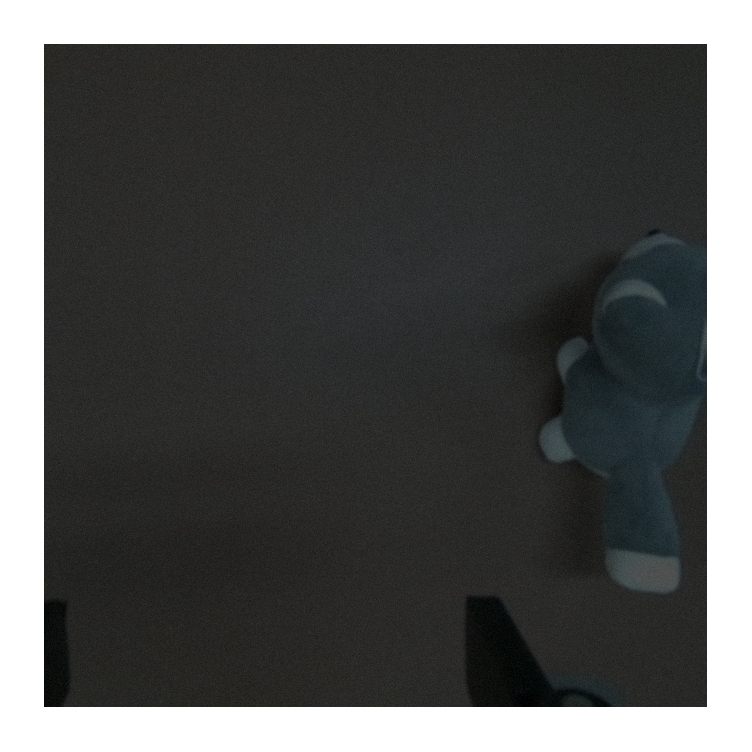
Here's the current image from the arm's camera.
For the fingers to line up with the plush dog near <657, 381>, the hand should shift 26 centimetres to the right.
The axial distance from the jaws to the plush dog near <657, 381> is 32 centimetres.
